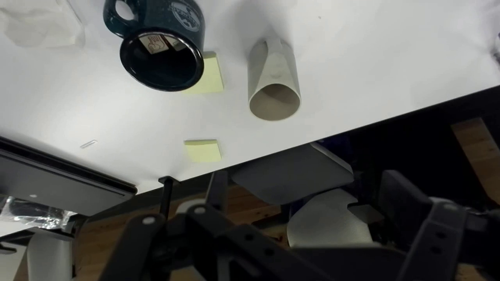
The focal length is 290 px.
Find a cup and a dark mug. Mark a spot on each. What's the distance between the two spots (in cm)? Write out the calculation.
Cup: pixel (273, 80), depth: about 39.2 cm
Dark mug: pixel (146, 55), depth: about 38.7 cm
Difference in the image plane: about 17.5 cm
Depth difference = 39.2 - 38.7 = 0.5 cm
Straight-line distance = sqrt(difference in the image plane^2 + depth difference^2) = sqrt(17.5^2 + 0.5^2) = 17.5 cm
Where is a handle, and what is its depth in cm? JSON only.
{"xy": [120, 25], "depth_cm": 33.3}
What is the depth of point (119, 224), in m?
2.589
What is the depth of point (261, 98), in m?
0.452
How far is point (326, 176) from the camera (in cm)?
131.7
